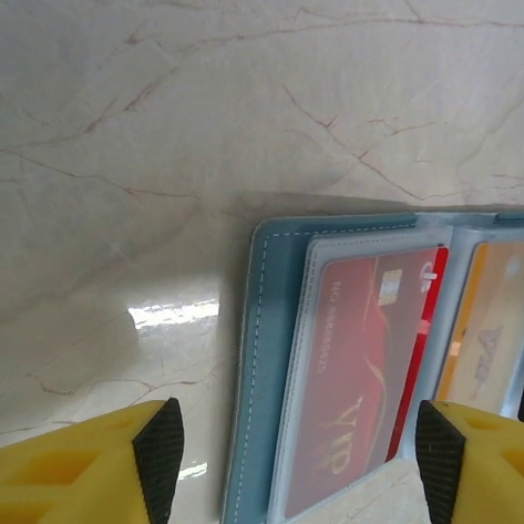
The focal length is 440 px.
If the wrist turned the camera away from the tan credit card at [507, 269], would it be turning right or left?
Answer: left
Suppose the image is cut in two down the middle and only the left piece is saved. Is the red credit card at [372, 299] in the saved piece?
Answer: no
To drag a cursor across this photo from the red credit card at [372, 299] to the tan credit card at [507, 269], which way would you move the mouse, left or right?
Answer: right
